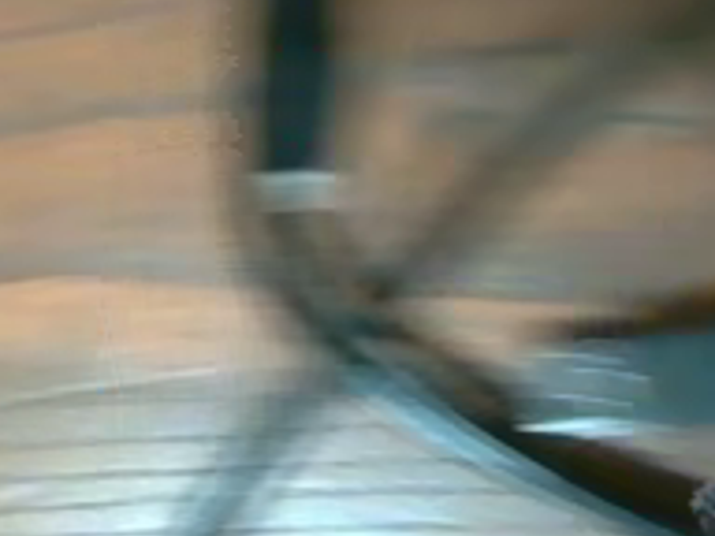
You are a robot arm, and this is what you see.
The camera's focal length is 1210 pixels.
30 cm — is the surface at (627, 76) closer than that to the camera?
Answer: Yes
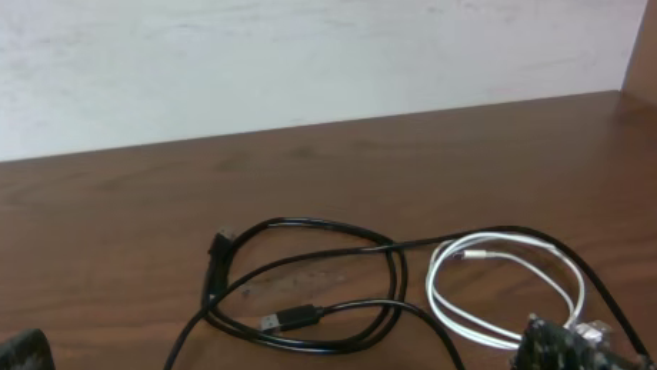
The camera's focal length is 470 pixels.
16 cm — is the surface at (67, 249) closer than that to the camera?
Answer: No
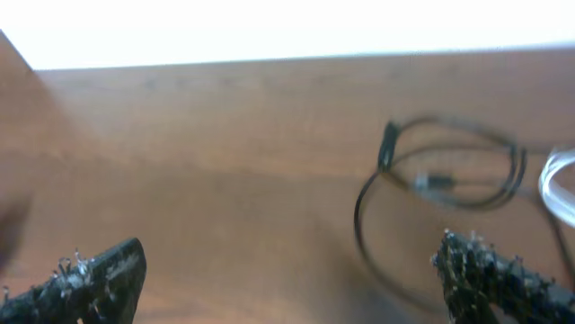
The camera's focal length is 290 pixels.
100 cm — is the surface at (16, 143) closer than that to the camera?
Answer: Yes
